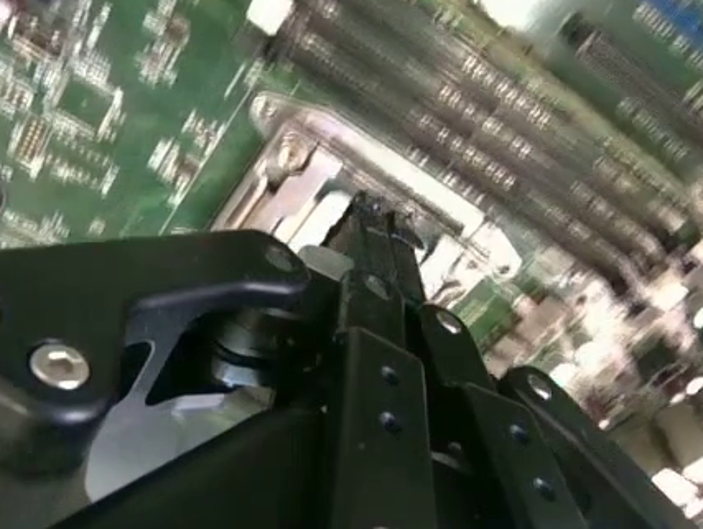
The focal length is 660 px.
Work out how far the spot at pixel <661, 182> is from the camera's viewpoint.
~202 mm

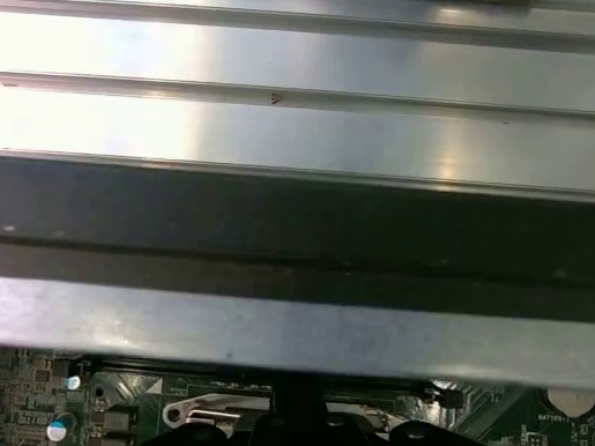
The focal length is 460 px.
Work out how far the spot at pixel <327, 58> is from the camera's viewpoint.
~229 mm

